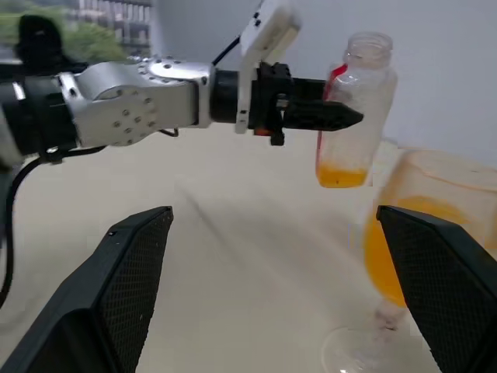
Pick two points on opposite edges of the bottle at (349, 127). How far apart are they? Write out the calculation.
Real span: about 15.7 cm
Edge pixels: (335, 187), (374, 32)
Span in the image = sqrt((374 - 335)^2 + (187 - 32)^2) = 160 px
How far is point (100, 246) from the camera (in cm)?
7.2
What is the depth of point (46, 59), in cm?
27.2
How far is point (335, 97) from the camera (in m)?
0.29
